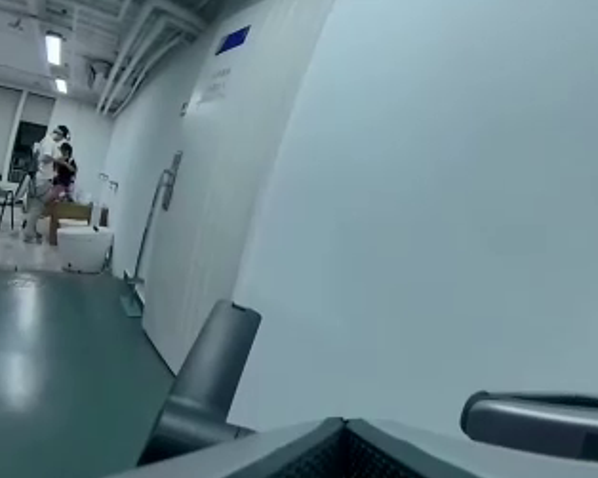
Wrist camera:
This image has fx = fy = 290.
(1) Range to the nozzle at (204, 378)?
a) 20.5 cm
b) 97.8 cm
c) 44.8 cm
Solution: a)
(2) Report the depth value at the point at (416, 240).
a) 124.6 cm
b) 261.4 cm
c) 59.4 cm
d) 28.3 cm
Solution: c)
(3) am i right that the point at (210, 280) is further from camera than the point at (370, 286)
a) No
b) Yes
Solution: b)
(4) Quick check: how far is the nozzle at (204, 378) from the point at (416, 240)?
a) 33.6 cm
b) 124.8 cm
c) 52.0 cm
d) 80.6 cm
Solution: c)
